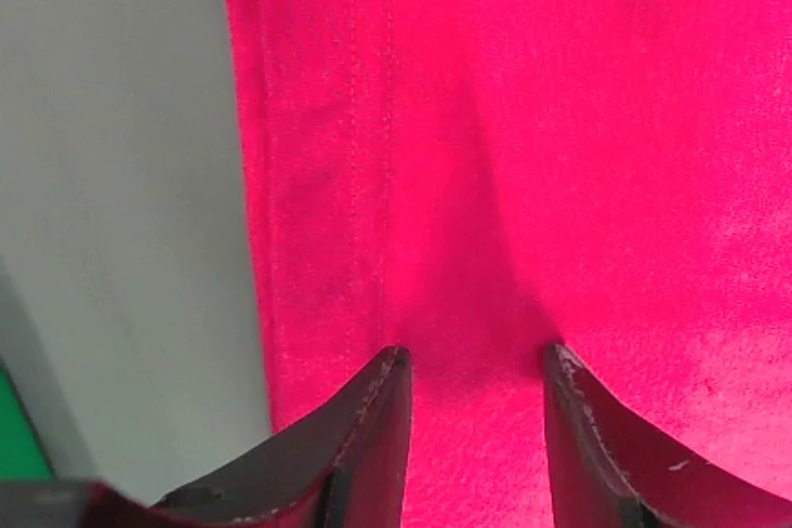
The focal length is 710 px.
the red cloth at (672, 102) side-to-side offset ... Right by 3.5 cm
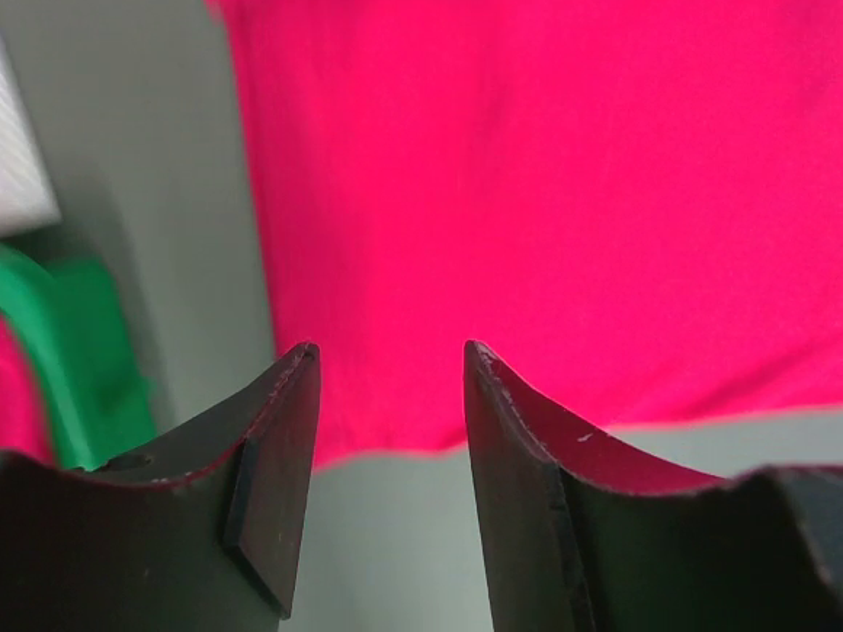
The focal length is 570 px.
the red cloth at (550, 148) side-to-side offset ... Right by 5.4 cm
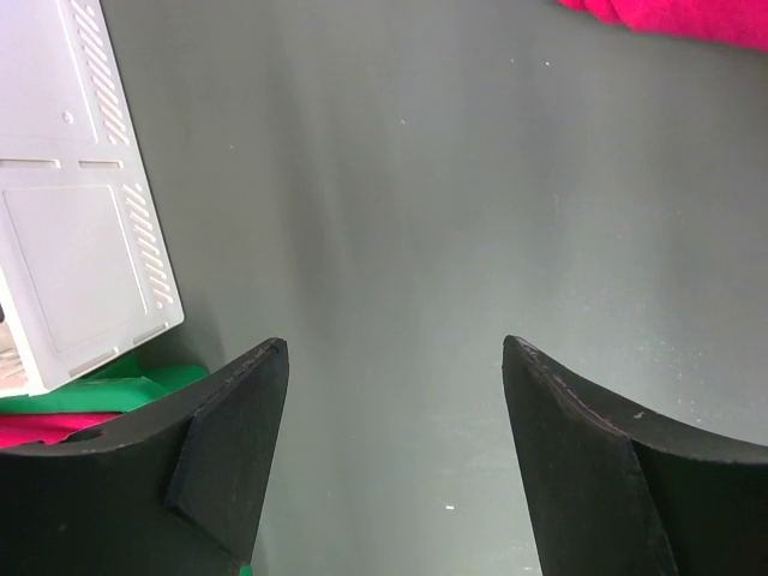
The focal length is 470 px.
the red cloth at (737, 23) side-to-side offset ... Right by 12.8 cm
